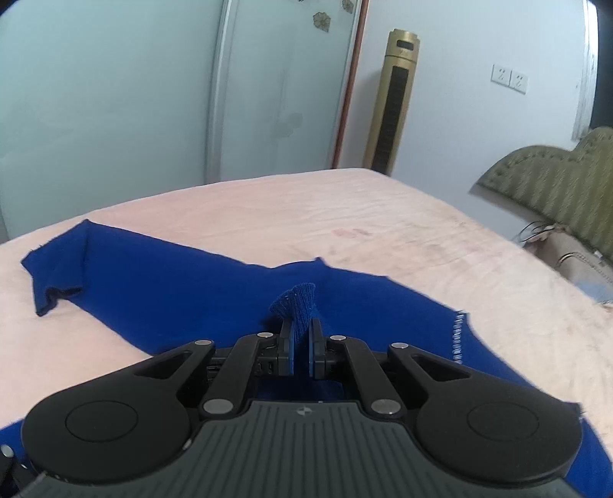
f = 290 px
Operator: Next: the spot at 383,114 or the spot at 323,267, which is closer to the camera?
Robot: The spot at 323,267.
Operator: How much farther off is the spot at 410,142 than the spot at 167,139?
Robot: 514 millimetres.
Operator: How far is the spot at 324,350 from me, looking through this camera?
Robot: 100 millimetres.
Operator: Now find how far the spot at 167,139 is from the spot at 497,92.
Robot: 1326 millimetres.
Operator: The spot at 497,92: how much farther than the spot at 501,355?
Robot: 652 millimetres.
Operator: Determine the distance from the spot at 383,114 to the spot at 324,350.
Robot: 1139 millimetres.
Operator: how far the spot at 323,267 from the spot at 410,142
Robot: 1214 millimetres.
